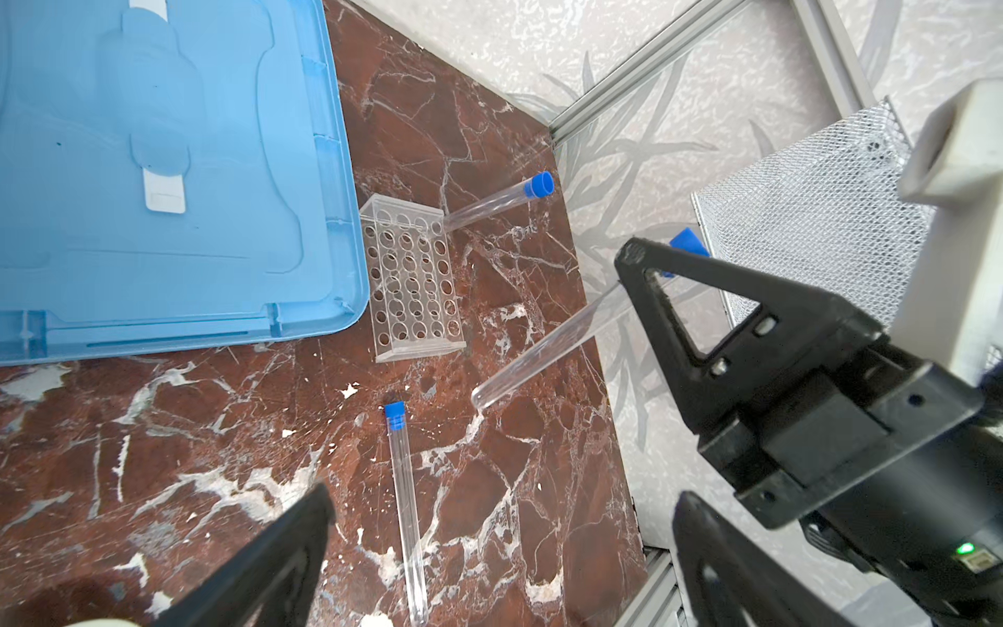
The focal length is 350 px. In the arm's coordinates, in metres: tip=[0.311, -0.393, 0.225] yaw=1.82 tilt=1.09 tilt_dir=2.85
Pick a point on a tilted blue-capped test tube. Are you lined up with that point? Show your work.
Tilted blue-capped test tube: pixel (542, 348)
Where the gripper would land if lowered vertically: (267, 491)
Error right in the picture ≈ 0.086 m
Error up in the picture ≈ 0.073 m
Picture right, in the arm's axes = (cos(yaw), sin(yaw)) = (cos(1.82), sin(1.82)) = (-0.247, 0.969)
Picture up, in the arm's axes = (-sin(yaw), cos(yaw)) = (-0.969, -0.247)
Move = error right × picture right + error up × picture up = 0.086 × (-0.247, 0.969) + 0.073 × (-0.969, -0.247) = (-0.092, 0.065) m
Goal = tip + move = (0.311, -0.393) + (-0.092, 0.065) = (0.219, -0.328) m
Distance to move = √((-0.092)² + 0.065²) = 0.113 m
Lined up (within 0.02 m)? 0.113 ≥ 0.02, so no
